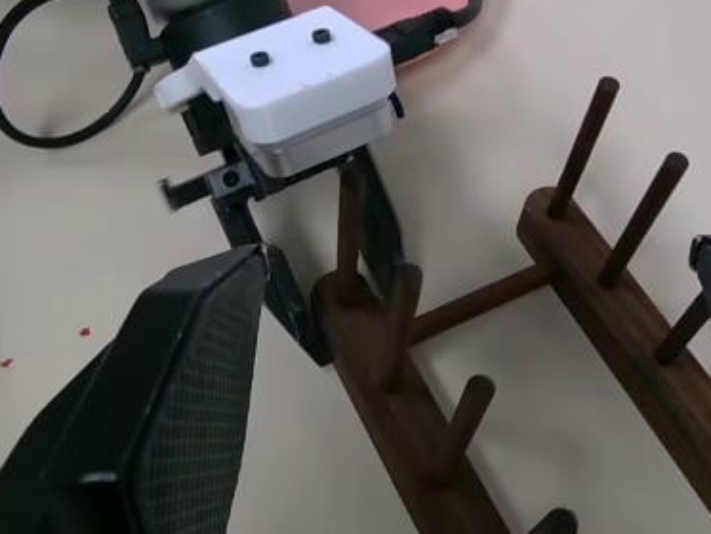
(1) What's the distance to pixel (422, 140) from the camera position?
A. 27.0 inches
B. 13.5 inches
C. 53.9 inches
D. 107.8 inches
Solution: B
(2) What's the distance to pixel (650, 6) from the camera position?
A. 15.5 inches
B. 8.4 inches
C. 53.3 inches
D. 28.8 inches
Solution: A
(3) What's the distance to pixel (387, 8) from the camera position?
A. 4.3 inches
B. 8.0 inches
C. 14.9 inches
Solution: C
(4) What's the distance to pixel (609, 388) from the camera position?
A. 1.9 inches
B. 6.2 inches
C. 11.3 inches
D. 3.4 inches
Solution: C
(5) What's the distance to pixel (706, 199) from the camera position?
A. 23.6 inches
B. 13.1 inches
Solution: B
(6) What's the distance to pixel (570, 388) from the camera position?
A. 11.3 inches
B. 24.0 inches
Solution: A
